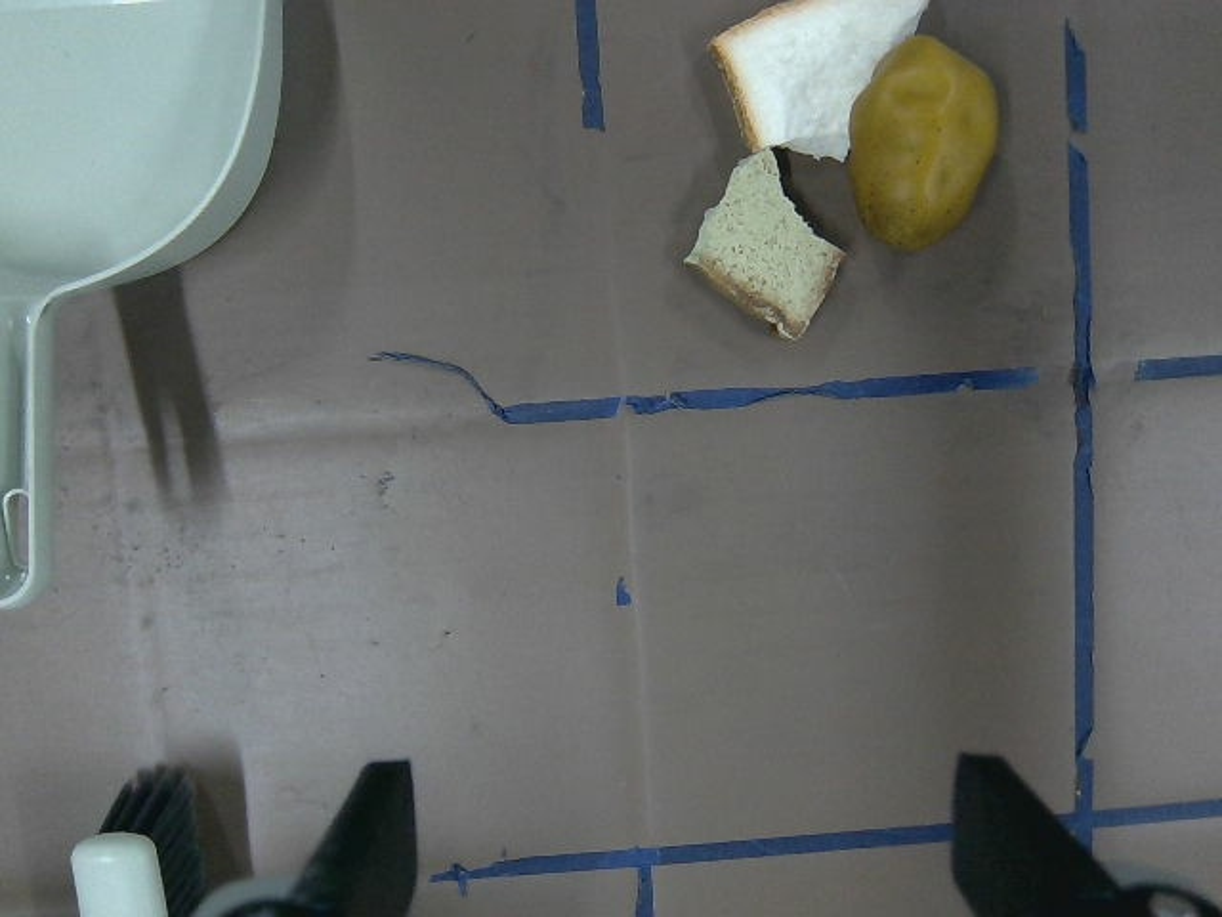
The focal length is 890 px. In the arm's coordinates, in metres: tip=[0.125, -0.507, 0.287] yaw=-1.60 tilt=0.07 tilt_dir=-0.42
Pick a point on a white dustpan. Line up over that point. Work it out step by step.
White dustpan: at (138, 106)
Going straight down, the gripper lands at: (624, 547)
Offset right in the image ≈ -0.229 m
Offset up in the image ≈ 0.221 m
Image right, in the arm's axes = (cos(yaw), sin(yaw)) = (cos(-1.60), sin(-1.60)) = (-0.029, -1.000)
Image up, in the arm's axes = (-sin(yaw), cos(yaw)) = (1.000, -0.029)
Move = offset right × image right + offset up × image up = -0.229 × (-0.029, -1.000) + 0.221 × (1.000, -0.029) = (0.228, 0.223) m
Target = tip + move = (0.125, -0.507) + (0.228, 0.223) = (0.353, -0.284) m
Length of the move = √(0.228² + 0.223²) = 0.319 m
Lined up already (within 0.02 m)? 0.319 ≥ 0.02, so no
